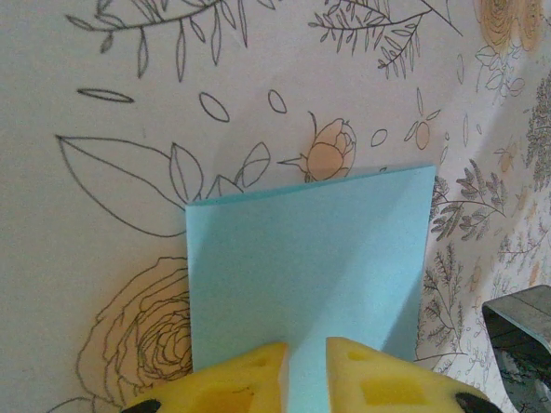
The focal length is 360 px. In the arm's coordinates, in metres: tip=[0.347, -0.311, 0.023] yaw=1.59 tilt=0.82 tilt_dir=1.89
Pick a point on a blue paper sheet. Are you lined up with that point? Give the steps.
Blue paper sheet: at (304, 264)
Spot straight below the gripper: (294, 348)
Gap right in the image ~ 0.003 m
Gap up in the image ~ 0.023 m
Image right, in the arm's axes = (cos(yaw), sin(yaw)) = (cos(1.59), sin(1.59)) = (-0.019, 1.000)
Image up, in the arm's axes = (-sin(yaw), cos(yaw)) = (-1.000, -0.019)
Move = gap right * image right + gap up * image up = 0.003 * (-0.019, 1.000) + 0.023 * (-1.000, -0.019) = (-0.023, 0.003) m
Target = tip + move = (0.347, -0.311) + (-0.023, 0.003) = (0.324, -0.308) m
Distance to move = sqrt((-0.023)**2 + 0.003**2) = 0.023 m
Lined up (within 0.02 m)? 0.023 >= 0.02, so no
